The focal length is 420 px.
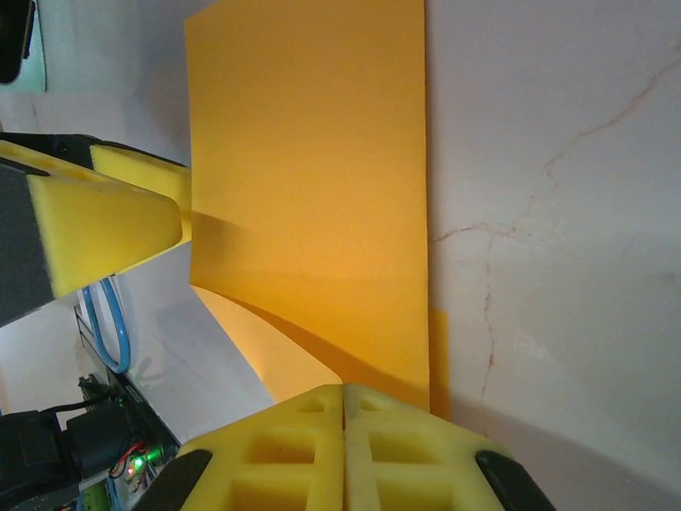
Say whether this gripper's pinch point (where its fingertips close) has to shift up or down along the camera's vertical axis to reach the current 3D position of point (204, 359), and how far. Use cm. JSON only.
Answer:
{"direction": "down", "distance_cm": 3.4}

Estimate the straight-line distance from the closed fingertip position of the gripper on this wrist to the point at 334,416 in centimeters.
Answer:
2.0

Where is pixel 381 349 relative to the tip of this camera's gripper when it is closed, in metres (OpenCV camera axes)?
(0.012, -0.005, 0.034)

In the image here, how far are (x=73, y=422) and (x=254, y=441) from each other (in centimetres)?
45.1

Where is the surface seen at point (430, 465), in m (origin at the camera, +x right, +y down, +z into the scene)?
(0.013, 0.030, 0.060)

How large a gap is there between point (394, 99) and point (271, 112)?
53 mm

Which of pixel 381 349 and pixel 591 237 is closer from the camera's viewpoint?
pixel 591 237

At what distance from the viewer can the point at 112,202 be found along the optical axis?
12.3 cm

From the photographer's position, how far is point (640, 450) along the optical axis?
0.283ft

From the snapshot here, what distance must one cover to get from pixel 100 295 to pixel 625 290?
53.1 centimetres

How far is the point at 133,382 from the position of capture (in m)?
0.463

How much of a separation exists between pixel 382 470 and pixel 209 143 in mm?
147

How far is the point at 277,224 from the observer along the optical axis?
0.147 m

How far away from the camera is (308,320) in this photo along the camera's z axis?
0.143m

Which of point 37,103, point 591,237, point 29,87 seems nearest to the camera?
point 591,237

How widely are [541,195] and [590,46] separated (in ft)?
0.096

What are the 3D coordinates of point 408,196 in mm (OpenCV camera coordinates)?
(19, -16, 114)

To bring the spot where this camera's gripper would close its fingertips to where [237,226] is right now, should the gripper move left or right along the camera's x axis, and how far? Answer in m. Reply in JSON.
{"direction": "left", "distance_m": 0.039}

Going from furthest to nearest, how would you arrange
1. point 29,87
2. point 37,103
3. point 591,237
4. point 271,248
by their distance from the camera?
point 37,103 → point 29,87 → point 271,248 → point 591,237

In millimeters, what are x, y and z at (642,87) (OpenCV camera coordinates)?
(54, -30, 73)

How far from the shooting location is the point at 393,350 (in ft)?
0.411

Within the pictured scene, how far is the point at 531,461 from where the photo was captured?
0.106 m

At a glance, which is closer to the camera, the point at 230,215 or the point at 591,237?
the point at 591,237

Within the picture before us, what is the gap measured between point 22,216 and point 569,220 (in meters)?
0.138

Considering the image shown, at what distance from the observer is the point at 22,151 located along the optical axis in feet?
0.442

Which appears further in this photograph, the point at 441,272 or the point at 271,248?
the point at 271,248

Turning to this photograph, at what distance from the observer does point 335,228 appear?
13.2cm
